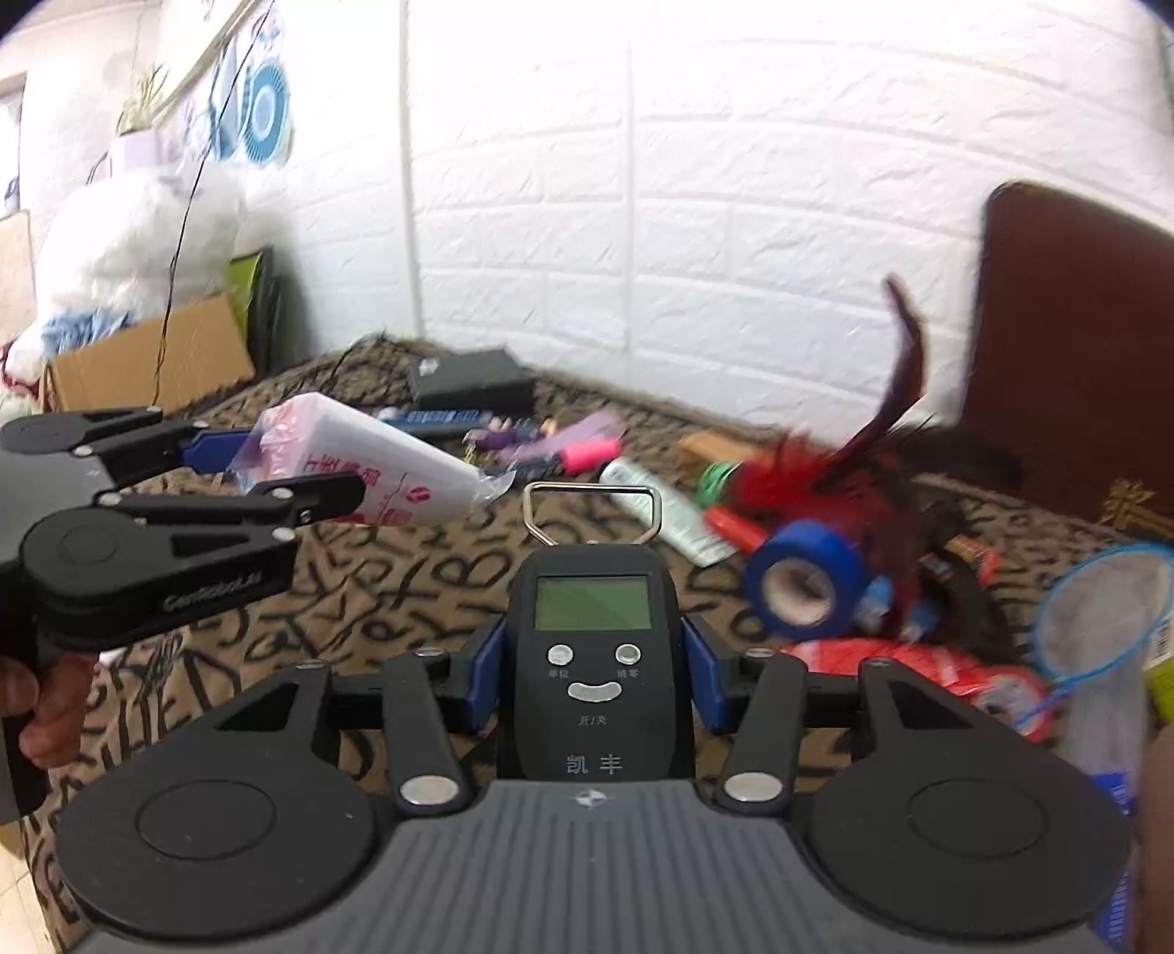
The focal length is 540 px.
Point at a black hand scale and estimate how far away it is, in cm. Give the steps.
Pixel: (595, 661)
Endpoints: (505, 665), (687, 658)
Size in pixels = sqrt((687 - 505)^2 + (665 - 658)^2) = 182 px
Actual size ≈ 3.7 cm
Depth = focal length * actual size / size in pixels = 540 * 3.7 / 182 = 11.0 cm
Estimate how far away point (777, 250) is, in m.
0.369
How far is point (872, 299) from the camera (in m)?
0.344
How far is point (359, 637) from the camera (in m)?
0.223
